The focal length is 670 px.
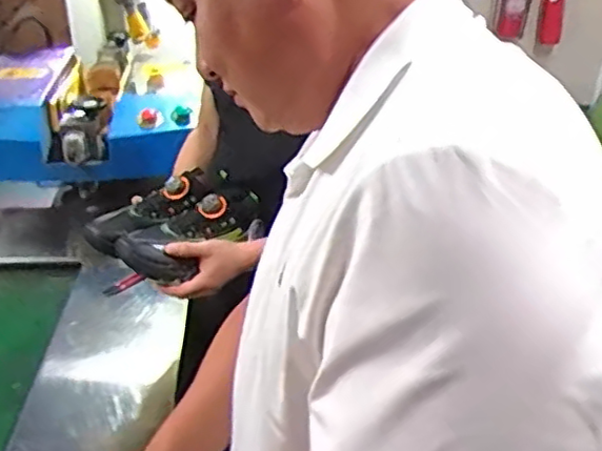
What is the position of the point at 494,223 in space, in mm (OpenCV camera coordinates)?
(100, -1, 347)

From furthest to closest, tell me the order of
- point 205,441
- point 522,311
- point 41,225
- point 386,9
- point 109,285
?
point 41,225, point 109,285, point 205,441, point 386,9, point 522,311

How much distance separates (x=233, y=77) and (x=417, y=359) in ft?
0.997

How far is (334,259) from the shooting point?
398mm

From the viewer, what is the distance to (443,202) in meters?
0.349

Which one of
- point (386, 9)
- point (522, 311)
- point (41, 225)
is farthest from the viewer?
point (41, 225)

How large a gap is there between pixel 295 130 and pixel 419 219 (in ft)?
0.856

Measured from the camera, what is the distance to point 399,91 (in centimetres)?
48.2

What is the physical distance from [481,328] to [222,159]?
76.7 cm

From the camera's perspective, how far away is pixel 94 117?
1.395 meters

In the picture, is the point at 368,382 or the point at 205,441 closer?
the point at 368,382

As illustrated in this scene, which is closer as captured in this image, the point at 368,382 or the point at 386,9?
the point at 368,382

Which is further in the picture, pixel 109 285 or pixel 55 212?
pixel 55 212

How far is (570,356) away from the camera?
356 mm

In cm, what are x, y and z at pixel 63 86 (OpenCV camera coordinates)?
(-56.3, -33.0, 158.2)

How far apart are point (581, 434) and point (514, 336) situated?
0.073 m

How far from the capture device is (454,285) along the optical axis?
1.146 feet

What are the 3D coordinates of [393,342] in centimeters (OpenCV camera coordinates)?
(5.0, 6.4, 36.6)

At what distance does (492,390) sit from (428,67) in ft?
0.795

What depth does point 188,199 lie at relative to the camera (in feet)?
3.303

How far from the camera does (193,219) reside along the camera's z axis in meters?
0.977

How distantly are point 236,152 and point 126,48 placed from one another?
755mm

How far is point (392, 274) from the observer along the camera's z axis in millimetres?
362
